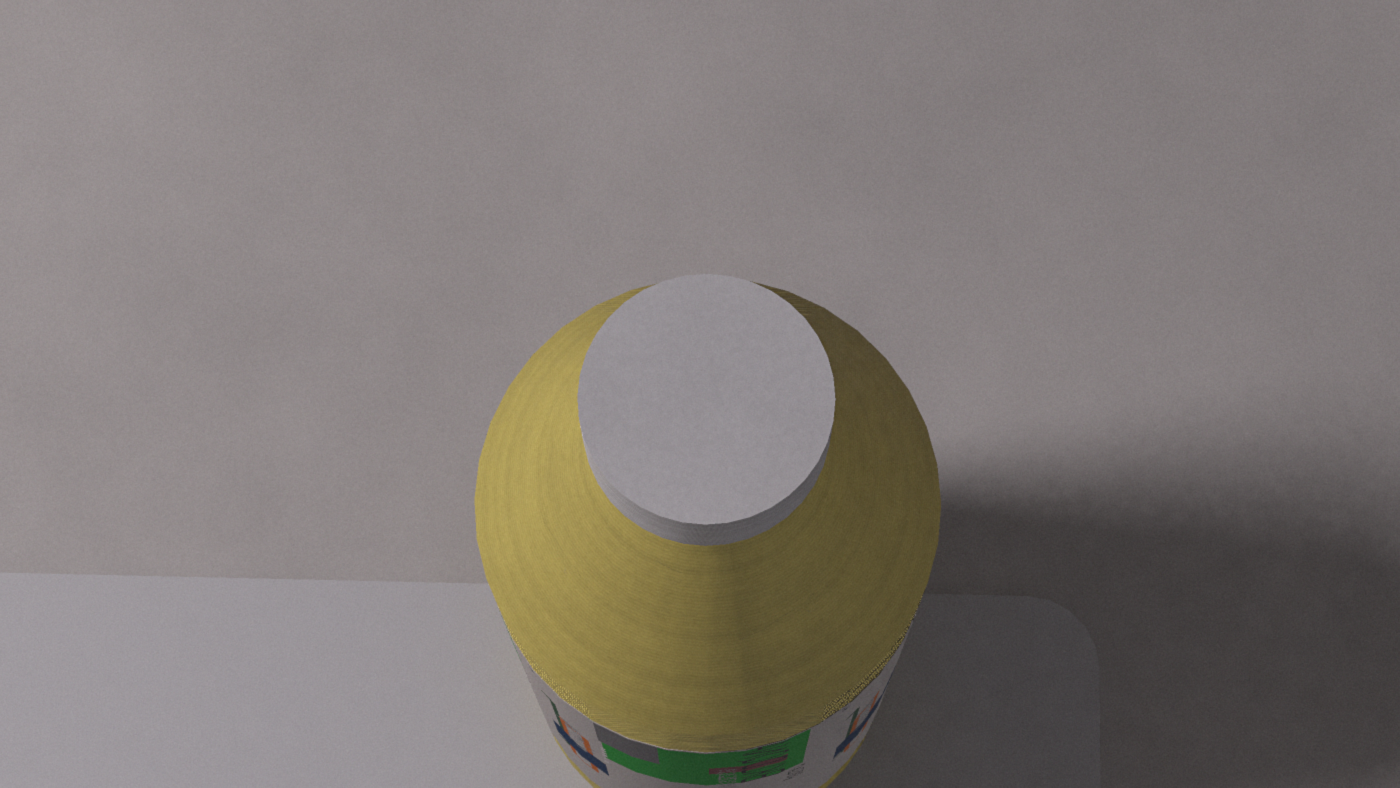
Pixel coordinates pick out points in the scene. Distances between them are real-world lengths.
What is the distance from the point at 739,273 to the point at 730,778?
0.133m

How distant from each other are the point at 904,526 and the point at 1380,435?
0.600 feet

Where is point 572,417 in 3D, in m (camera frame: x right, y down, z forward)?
(-0.016, 0.003, 0.374)

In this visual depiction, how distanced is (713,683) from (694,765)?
0.154 ft

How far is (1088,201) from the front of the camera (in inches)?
21.83

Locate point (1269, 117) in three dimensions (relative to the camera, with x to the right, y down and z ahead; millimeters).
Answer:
(108, -52, 558)

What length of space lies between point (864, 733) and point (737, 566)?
146mm

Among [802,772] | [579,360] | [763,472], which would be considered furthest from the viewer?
[802,772]

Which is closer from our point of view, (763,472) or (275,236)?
(763,472)

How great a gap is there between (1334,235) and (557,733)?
0.178 metres

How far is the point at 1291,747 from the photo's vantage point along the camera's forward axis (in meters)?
0.530

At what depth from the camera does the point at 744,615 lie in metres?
0.373

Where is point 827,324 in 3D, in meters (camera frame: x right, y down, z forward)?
(0.017, -0.009, 0.400)

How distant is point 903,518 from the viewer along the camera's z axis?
0.389m

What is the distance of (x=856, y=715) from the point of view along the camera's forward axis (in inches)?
17.44

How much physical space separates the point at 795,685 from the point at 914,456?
35mm

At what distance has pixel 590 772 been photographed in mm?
499

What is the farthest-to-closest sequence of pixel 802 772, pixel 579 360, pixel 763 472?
pixel 802 772, pixel 579 360, pixel 763 472

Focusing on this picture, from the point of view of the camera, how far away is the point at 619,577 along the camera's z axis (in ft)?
1.220

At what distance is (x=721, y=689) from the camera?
1.265 feet

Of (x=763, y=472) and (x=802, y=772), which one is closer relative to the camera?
(x=763, y=472)

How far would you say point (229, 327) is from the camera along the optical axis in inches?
21.63

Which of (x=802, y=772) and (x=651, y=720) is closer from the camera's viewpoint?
(x=651, y=720)
